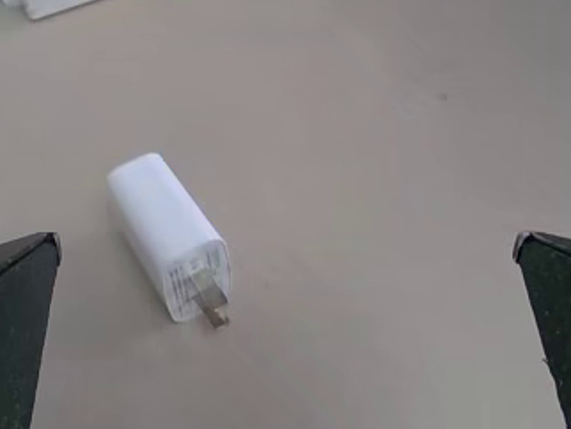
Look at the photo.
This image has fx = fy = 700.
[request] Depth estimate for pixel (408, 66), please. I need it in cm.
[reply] 30.9
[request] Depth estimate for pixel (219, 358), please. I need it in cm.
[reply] 22.3
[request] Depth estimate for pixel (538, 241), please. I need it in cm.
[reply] 10.2
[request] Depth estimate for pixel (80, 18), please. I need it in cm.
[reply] 32.7
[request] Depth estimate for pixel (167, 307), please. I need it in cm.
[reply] 22.2
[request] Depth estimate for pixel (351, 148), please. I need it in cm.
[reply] 28.0
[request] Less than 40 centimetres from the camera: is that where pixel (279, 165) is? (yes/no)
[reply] Yes.
